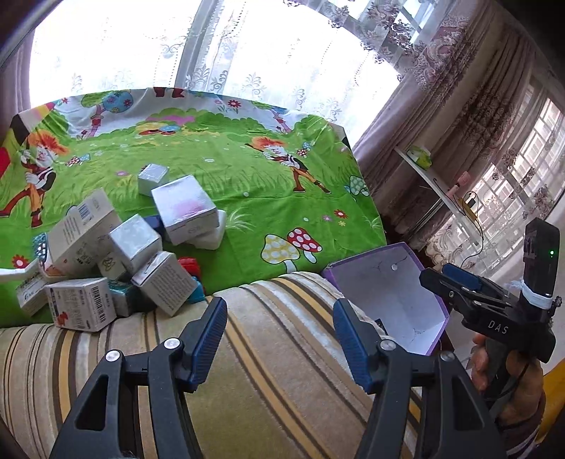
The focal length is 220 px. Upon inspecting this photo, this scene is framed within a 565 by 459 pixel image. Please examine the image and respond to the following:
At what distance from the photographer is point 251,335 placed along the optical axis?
160 mm

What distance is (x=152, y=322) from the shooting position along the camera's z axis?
0.157 metres

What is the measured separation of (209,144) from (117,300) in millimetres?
417

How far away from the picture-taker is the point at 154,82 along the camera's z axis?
492 mm

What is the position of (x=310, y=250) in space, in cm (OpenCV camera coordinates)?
(5.3, 1.0, 35.8)

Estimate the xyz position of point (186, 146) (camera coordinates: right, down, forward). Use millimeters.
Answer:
(-204, -217, 420)

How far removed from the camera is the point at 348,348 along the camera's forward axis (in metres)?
0.087

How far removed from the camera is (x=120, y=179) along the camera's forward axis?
11.55 inches

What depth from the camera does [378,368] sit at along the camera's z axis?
0.065 meters

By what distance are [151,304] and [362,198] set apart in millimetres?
512

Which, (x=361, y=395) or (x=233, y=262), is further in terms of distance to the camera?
(x=233, y=262)

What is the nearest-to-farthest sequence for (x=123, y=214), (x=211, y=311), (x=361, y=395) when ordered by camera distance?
1. (x=211, y=311)
2. (x=361, y=395)
3. (x=123, y=214)

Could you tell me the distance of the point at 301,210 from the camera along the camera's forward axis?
1.367ft

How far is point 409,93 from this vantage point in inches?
27.92

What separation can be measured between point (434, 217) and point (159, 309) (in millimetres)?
1813

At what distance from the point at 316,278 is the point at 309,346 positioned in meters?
0.127

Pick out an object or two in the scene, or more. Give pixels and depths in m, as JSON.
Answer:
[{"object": "striped cushion", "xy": [283, 353], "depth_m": 0.149}, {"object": "cartoon-print bed sheet", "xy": [247, 170], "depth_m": 0.439}, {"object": "big silvery carton", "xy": [185, 208], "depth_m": 0.239}]

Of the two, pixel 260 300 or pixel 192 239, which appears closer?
pixel 260 300
